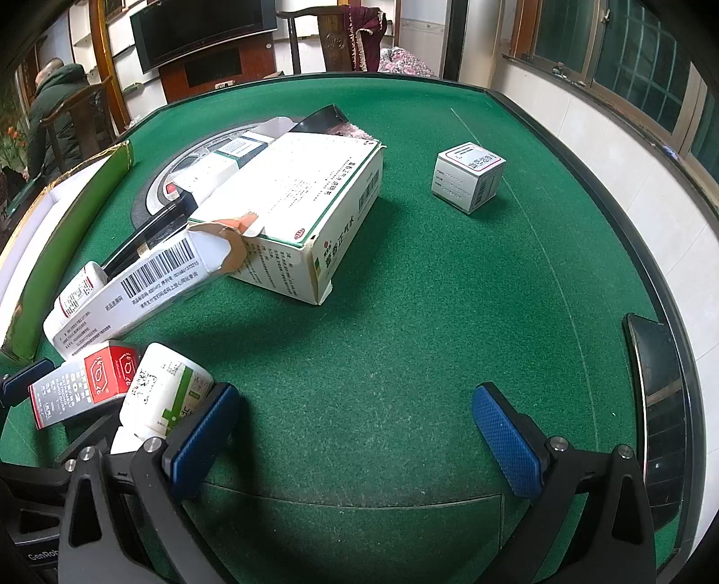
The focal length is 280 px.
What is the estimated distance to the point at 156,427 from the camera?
7.1 cm

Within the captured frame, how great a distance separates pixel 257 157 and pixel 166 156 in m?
0.232

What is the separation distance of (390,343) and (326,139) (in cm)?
12.1

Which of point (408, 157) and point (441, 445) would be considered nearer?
point (441, 445)

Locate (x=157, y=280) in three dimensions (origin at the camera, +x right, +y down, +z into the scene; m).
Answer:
(-0.080, -0.010, 0.091)

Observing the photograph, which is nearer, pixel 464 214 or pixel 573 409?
pixel 573 409

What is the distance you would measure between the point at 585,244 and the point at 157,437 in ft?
0.883

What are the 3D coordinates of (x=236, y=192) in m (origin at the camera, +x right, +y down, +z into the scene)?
(-0.057, -0.053, 0.117)

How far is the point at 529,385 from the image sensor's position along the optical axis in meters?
0.104

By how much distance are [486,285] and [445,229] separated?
4.4 centimetres

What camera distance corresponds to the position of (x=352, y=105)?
0.937 ft

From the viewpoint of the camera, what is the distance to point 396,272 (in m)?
0.138

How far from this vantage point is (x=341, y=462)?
9.1cm

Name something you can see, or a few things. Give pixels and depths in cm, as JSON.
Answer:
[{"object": "large white box", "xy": [310, 211], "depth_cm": 10.8}, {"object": "small cube box", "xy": [468, 175], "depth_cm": 14.3}, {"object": "small white bottle", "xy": [162, 391], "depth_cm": 7.7}]

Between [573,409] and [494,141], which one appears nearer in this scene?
[573,409]

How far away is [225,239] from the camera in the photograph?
0.097 m

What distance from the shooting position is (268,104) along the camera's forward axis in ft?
1.022

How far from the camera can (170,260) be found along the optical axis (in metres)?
0.091
